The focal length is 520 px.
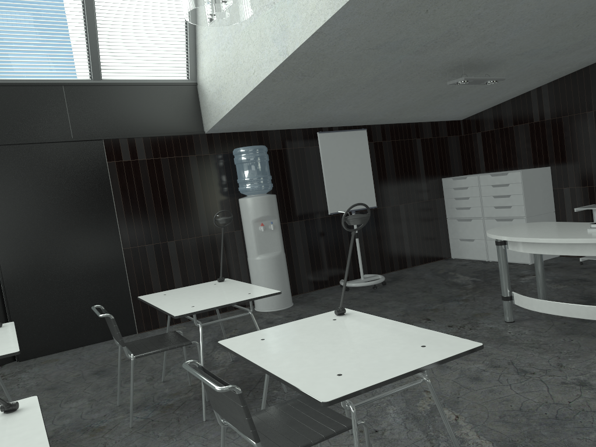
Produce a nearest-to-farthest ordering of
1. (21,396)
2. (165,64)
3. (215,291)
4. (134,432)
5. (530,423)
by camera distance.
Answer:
(530,423) < (134,432) < (215,291) < (21,396) < (165,64)

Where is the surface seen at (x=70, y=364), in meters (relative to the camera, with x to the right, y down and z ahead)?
(-1.99, 1.23, 4.50)

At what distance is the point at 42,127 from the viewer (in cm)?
482

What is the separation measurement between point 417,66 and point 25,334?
4.41 metres

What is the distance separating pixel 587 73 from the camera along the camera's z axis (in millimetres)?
6022

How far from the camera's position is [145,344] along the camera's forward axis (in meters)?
3.34

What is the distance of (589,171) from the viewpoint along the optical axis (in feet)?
20.2

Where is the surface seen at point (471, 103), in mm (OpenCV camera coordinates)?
(2254, -1565, 6719)

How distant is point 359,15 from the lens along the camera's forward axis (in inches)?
138

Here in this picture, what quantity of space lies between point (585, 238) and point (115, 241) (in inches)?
162

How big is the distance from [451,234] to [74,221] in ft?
16.4

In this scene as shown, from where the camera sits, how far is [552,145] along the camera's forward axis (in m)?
6.51

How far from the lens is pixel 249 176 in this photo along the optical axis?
17.9ft

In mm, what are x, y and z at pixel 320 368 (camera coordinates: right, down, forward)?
(80, 515, 1838)

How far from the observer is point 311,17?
3644 millimetres

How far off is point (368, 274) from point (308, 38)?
3.48m

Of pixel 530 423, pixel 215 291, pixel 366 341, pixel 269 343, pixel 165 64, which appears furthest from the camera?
pixel 165 64

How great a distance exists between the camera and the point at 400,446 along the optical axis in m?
2.52

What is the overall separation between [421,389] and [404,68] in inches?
117

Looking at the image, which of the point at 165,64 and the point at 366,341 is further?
the point at 165,64

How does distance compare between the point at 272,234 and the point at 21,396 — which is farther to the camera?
the point at 272,234

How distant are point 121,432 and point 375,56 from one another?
3.38 m

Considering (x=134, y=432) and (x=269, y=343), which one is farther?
(x=134, y=432)
